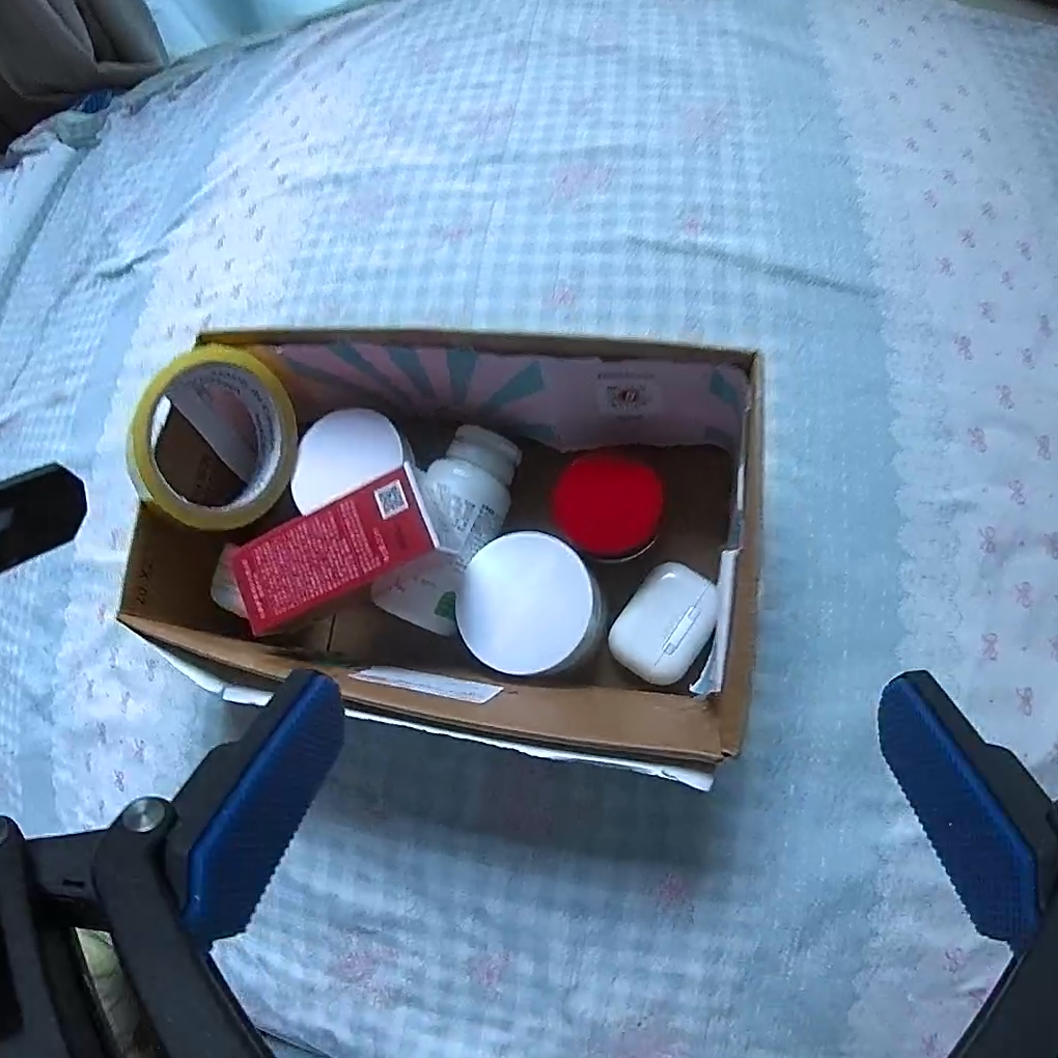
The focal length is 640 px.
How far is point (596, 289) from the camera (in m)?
0.383
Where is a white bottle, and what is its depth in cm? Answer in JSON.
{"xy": [469, 482], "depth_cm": 31.4}
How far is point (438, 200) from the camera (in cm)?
42.3
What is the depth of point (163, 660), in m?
0.349
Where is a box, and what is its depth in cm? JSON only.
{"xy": [683, 402], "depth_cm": 29.8}
